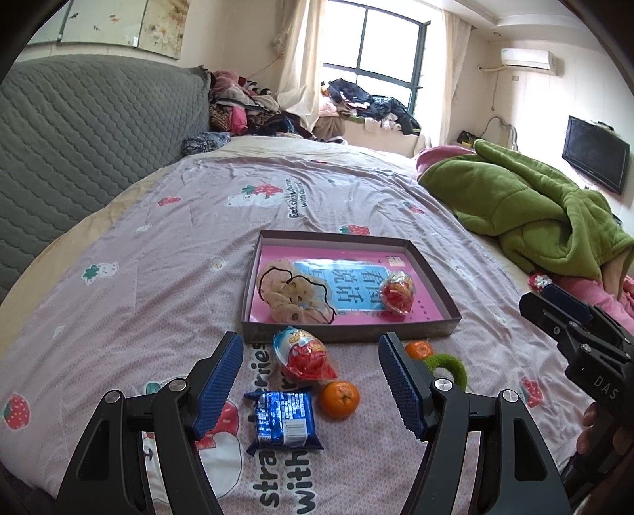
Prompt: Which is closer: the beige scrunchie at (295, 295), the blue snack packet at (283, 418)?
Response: The blue snack packet.

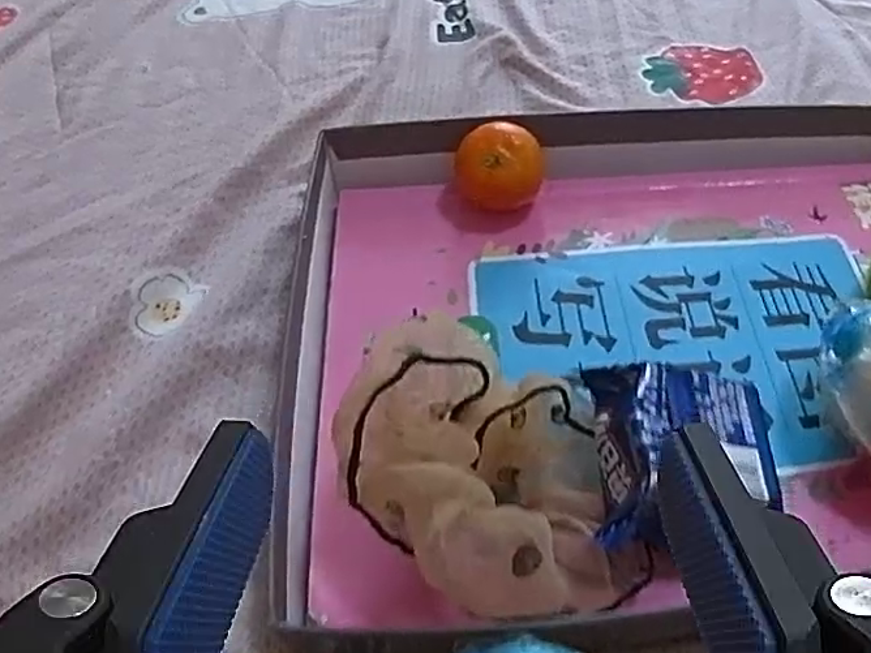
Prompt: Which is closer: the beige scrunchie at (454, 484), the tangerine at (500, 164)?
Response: The beige scrunchie.

